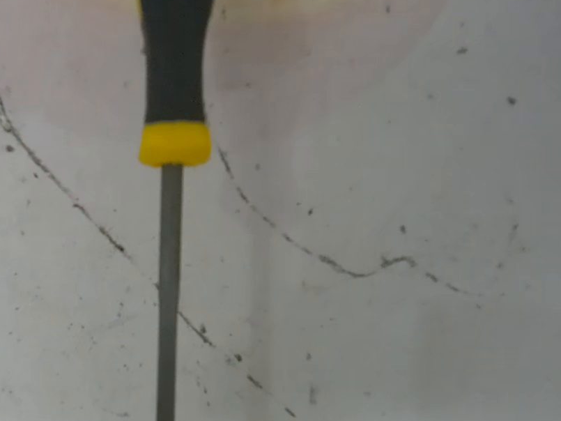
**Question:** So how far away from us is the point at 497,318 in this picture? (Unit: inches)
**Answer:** 5.2 in

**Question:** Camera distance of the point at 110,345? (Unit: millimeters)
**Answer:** 112 mm

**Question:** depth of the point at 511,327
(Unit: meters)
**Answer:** 0.133 m

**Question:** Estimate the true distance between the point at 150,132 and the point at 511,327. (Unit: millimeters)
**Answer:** 104 mm

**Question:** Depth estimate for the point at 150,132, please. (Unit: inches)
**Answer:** 3.0 in

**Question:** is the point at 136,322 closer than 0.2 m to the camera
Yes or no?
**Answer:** yes

